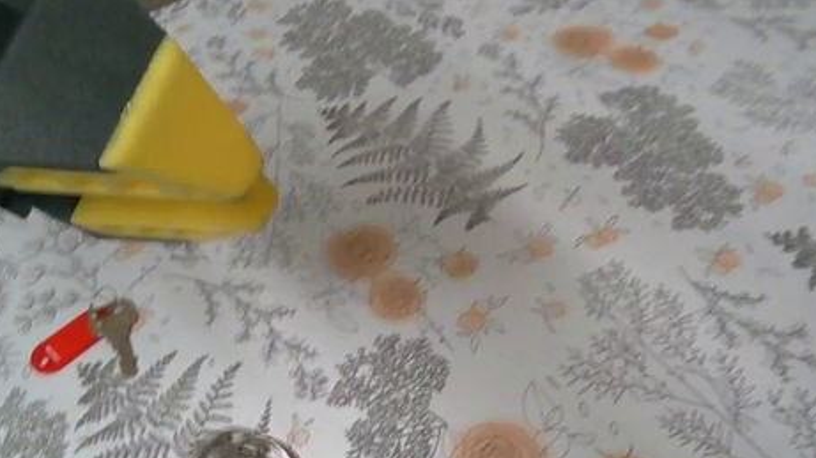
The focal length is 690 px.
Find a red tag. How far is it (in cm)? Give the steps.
Pixel: (73, 338)
Endpoints: (33, 368), (91, 327)
Size in the image = √((91 − 33)² + (368 − 327)²) = 71 px
Actual size ≈ 3.6 cm
Depth = focal length × actual size ÷ size in the image = 690 × 3.6 ÷ 71 = 35.0 cm
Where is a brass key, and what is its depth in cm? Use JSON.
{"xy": [112, 320], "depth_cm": 38.1}
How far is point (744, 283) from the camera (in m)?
0.34
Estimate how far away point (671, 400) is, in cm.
31.1
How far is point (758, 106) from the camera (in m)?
0.42
